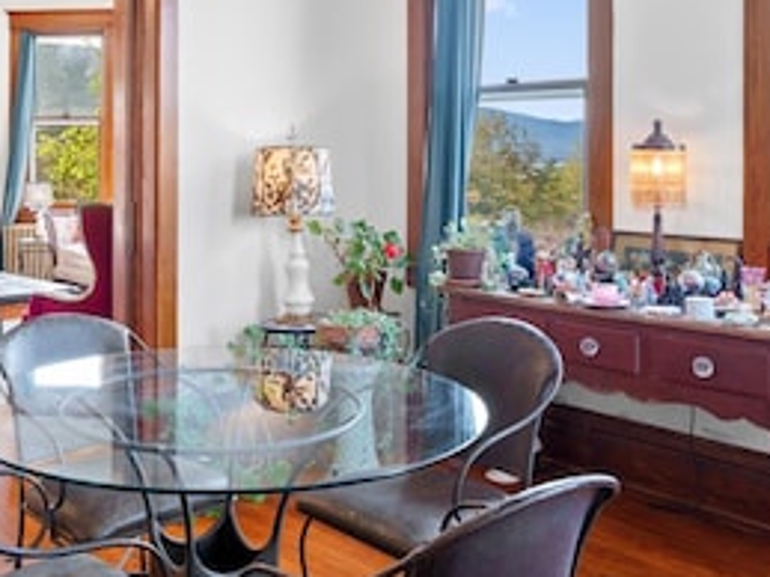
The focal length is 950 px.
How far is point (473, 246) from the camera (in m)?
3.80
